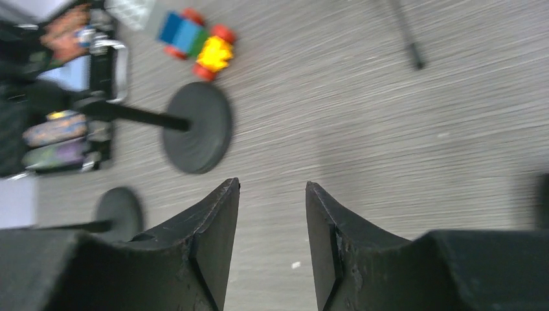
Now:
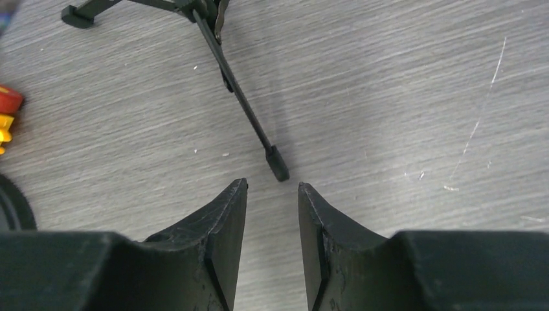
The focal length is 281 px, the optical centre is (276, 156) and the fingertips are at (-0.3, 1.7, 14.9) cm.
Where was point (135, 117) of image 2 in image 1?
[306, 39]
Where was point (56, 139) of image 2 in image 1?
[252, 61]
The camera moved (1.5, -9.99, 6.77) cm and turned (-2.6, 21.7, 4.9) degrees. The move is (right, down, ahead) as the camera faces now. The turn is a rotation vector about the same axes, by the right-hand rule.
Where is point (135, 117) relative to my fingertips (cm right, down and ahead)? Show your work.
Same point in image 1: (306, 39)
Lens distortion: small
Corrected for the turn = (306, 39) rotated by (2.6, -21.7, -4.9) degrees = (186, 21)
Shift in y = 21 - 117 = -96 px
Pixels from centre = 21 - 156 = -135 px
Depth = (focal length * move down - pixels from centre * move ahead) / shift = (281 * (-9.99) - (-135) * 6.77) / (-96) = (-2807.19 - (-913.95)) / (-96) = -1893.24 / (-96) = 19.7 cm
Right of the camera = (x - centre x) * depth / focal length = (135 - 276) * 19.7 / 281 = -9.9 cm
Down from the camera = (y - centre y) * depth / focal length = (117 - 156) * 19.7 / 281 = -2.7 cm
Offset = (right, down, depth) - fingertips = (-9.9, -2.7, 19.7) - (-0.3, 1.7, 14.9) = (-9.6, -4.4, 4.8) cm
Would the fingertips close on that exact spot? no
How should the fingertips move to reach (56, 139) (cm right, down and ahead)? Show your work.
Same point in image 1: (252, 61)
Lens distortion: small
Corrected for the turn = (252, 61) rotated by (2.6, -21.7, -4.9) degrees = (124, 42)
Shift in y = 42 - 139 = -97 px
Pixels from centre = 42 - 156 = -114 px
Depth = (focal length * move down - pixels from centre * move ahead) / shift = (281 * (-9.99) - (-114) * 6.77) / (-97) = (-2807.19 - (-771.78)) / (-97) = -2035.41 / (-97) = 21.0 cm
Right of the camera ~ -16.7 cm
Down from the camera ~ -1.3 cm
Offset = (right, down, depth) - fingertips = (-16.7, -1.3, 21.0) - (-0.3, 1.7, 14.9) = (-16.4, -3.0, 6.1) cm
Would the fingertips close on that exact spot? no
